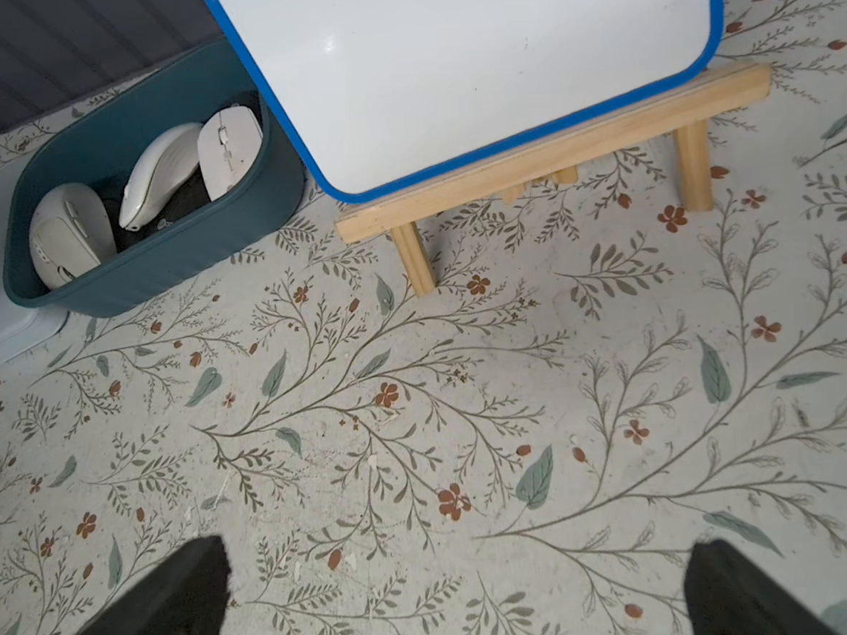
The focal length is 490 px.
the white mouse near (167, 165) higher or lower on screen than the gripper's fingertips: Higher
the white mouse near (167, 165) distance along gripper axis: 33.9 cm
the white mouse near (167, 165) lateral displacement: Left by 24.7 cm
